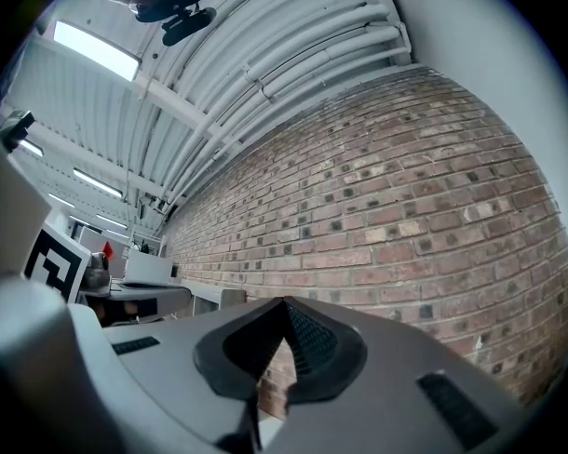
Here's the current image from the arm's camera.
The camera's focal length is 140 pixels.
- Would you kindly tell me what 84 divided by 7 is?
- 84 divided by 7 is 12.
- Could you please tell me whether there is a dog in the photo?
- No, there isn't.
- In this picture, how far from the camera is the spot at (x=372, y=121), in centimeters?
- Close to 50.7 cm.
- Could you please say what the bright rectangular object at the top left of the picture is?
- It is a ceiling light that is switched on.
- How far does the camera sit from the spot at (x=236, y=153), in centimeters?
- Somewhere near 128.8 cm.
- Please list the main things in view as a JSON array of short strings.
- ["brick wall", "ceiling pipes", "ceiling lights", "gripper jaws", "black-and-white square marker", "small red object"]
